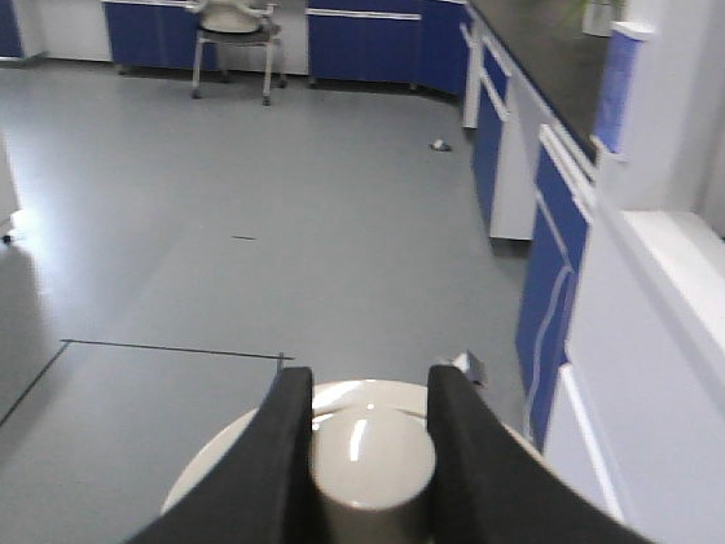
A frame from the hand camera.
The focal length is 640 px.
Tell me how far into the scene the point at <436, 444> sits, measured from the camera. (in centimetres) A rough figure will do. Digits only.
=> 11
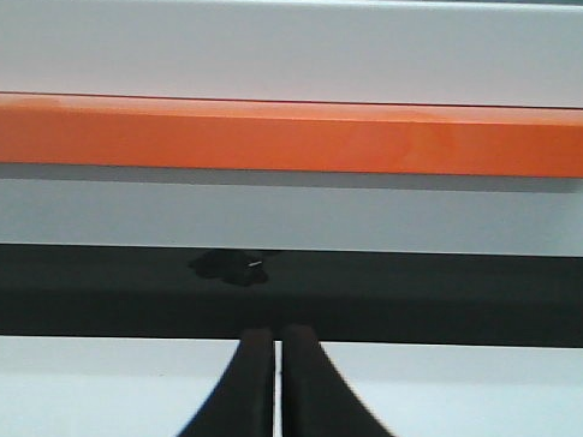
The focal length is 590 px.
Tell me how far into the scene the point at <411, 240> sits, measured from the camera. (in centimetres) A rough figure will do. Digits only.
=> 25
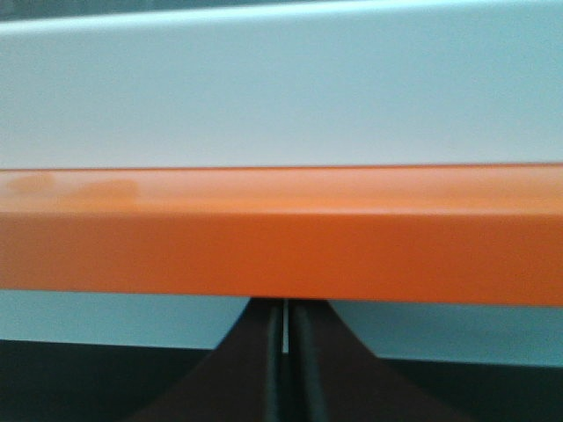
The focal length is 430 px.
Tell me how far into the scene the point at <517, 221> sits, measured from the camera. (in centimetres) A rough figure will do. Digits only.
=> 8
